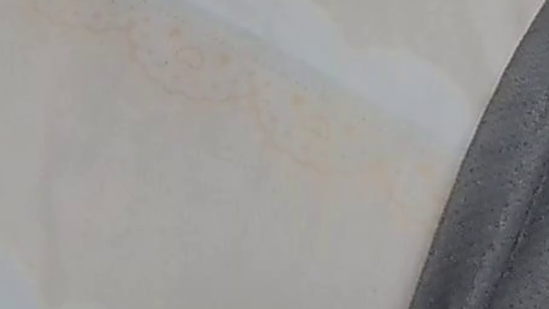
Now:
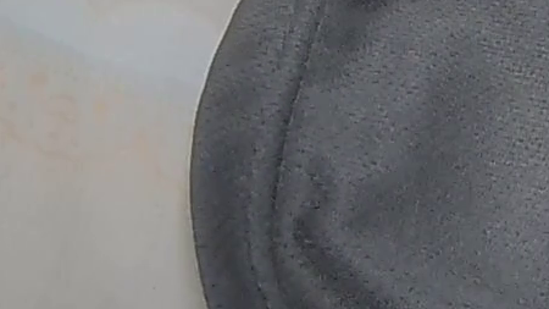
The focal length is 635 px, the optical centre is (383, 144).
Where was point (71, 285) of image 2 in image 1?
[305, 277]
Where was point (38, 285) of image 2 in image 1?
[277, 272]
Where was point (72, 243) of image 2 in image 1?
[311, 242]
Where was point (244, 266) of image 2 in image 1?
[456, 286]
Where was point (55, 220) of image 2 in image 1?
[299, 220]
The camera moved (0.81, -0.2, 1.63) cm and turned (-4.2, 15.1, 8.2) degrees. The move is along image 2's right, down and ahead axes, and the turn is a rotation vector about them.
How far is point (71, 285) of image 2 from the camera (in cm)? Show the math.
Same point in image 1: (305, 277)
Lens distortion: too large to triangulate
Depth ≈ 9.2 cm
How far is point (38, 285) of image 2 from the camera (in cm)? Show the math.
Same point in image 1: (277, 272)
Lens distortion: too large to triangulate
Depth ≈ 9.0 cm
